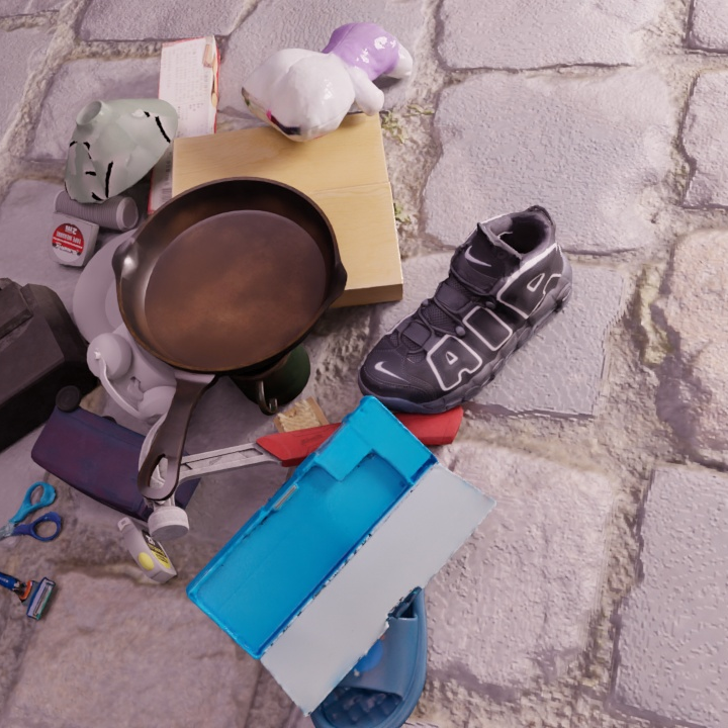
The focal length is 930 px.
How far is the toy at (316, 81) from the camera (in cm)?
107.3
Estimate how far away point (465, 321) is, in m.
0.823
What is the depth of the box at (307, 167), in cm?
104.1
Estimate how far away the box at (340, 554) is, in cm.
82.3
